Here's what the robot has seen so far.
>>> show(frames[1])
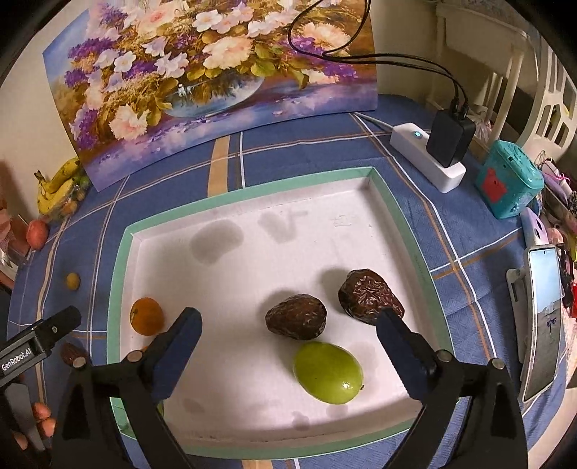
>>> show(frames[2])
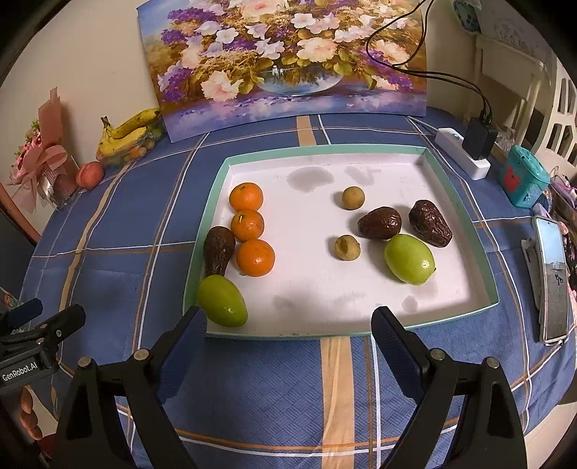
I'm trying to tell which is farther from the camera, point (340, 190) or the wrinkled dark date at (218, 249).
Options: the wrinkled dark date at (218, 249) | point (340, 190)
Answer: point (340, 190)
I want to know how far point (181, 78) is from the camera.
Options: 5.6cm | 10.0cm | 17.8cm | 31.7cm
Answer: 31.7cm
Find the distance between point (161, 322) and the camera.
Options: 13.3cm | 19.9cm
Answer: 19.9cm
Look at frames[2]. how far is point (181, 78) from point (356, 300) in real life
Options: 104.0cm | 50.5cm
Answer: 50.5cm
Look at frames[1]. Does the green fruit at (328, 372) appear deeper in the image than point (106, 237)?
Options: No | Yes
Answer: No
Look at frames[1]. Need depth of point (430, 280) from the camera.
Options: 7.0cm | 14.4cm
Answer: 14.4cm
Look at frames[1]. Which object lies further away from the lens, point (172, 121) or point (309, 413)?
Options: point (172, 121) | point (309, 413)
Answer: point (172, 121)
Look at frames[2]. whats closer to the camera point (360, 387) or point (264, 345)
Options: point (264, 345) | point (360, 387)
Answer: point (360, 387)
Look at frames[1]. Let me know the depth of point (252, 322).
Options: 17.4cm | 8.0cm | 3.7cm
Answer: 17.4cm
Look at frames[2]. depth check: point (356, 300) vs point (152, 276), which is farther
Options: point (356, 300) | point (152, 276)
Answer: point (152, 276)
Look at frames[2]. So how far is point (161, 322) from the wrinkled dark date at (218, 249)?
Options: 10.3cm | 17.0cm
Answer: 10.3cm
